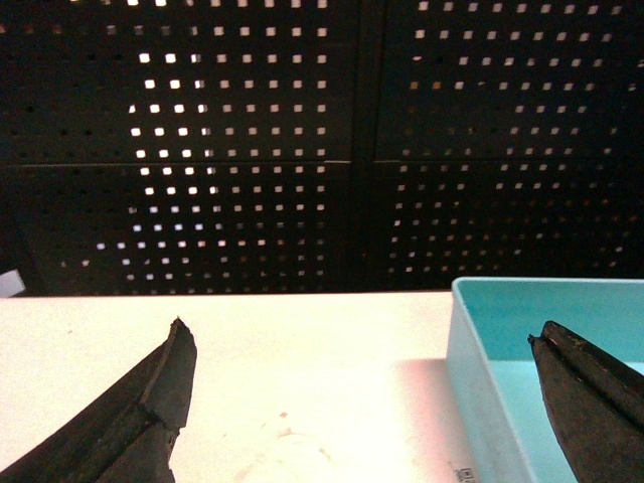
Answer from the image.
Of point x=49, y=64 and point x=230, y=289, which has the smaller depth? Point x=49, y=64.
Give me the depth of point x=328, y=464. 33.8 centimetres from the camera.
What's the depth to point x=140, y=413? About 7.5 centimetres.
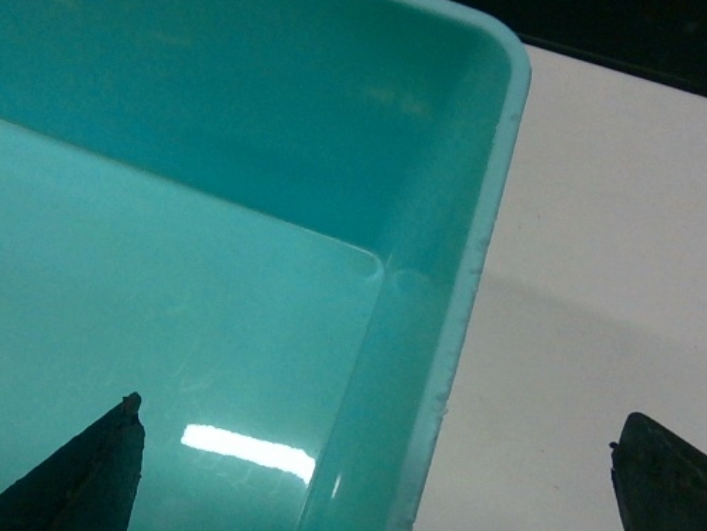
Of point x=253, y=358 and point x=674, y=301, which has the smaller depth? Point x=253, y=358.
Give me the depth of point x=291, y=518. 17.3 centimetres from the camera.
What's the depth to point x=704, y=373? About 21.8 centimetres.
